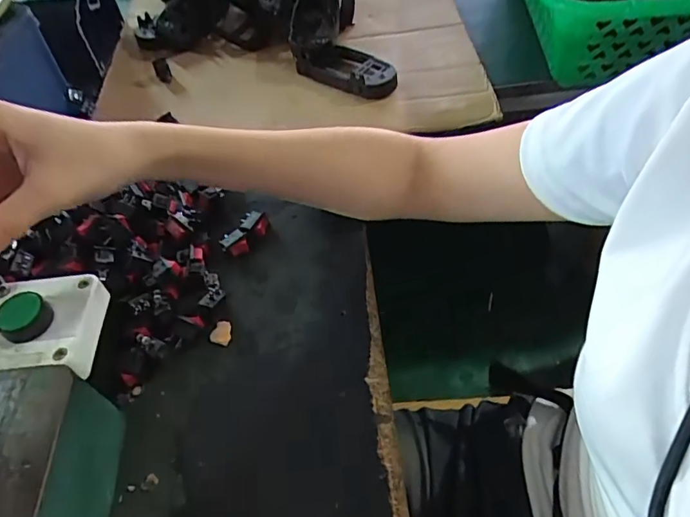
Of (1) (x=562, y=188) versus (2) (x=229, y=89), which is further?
(2) (x=229, y=89)

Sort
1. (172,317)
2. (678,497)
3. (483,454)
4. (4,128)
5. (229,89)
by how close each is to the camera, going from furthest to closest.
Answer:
1. (229,89)
2. (483,454)
3. (172,317)
4. (4,128)
5. (678,497)

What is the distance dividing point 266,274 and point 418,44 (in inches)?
12.49

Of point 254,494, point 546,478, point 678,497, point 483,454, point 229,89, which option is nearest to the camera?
point 678,497

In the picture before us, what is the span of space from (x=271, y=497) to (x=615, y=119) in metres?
0.269

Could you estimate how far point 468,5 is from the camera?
577 mm

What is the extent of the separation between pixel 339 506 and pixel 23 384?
18.0cm

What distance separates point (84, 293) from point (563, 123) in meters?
0.302

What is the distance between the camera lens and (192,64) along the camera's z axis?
545 millimetres

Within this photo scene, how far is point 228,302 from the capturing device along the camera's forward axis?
361 mm

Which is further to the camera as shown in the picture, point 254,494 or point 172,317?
point 172,317

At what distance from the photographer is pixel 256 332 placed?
35.0cm

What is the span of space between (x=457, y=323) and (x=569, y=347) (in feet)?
0.840

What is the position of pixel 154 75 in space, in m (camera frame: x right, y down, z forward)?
(-0.200, -0.192, 0.533)

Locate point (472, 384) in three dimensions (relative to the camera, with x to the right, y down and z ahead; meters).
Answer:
(0.267, 0.263, 1.063)

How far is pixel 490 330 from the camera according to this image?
1.063 m

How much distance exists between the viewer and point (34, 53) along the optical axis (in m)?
0.472

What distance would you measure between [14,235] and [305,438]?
192 mm

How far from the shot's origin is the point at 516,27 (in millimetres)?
560

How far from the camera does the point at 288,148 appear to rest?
345 mm

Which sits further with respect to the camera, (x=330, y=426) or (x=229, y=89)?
(x=229, y=89)

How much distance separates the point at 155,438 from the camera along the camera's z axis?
0.313 metres

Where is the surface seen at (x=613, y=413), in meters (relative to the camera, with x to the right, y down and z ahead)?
(0.126, 0.073, 0.239)
